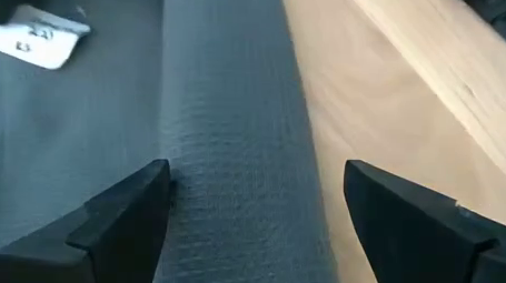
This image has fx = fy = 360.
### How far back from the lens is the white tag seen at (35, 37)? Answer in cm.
19.7 cm

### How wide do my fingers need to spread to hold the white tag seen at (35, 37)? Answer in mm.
31 mm

